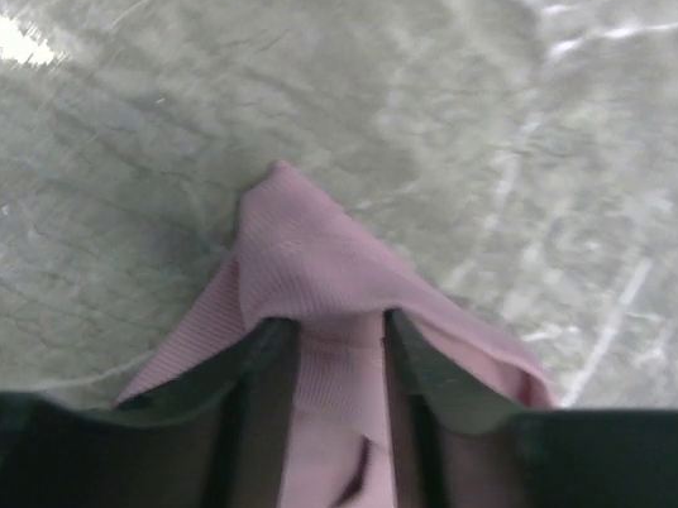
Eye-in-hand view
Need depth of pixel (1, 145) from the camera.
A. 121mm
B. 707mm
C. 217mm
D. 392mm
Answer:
A.
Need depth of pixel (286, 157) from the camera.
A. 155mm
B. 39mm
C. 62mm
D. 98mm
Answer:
A.
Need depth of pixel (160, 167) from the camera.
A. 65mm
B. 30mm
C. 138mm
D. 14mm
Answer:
C.
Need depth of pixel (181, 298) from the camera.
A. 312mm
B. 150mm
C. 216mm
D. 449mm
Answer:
B.
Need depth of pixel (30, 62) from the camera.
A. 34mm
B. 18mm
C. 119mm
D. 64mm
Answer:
C.
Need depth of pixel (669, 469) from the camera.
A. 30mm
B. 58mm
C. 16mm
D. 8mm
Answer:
A.
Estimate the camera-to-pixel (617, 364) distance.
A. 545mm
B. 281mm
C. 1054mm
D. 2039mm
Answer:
B.
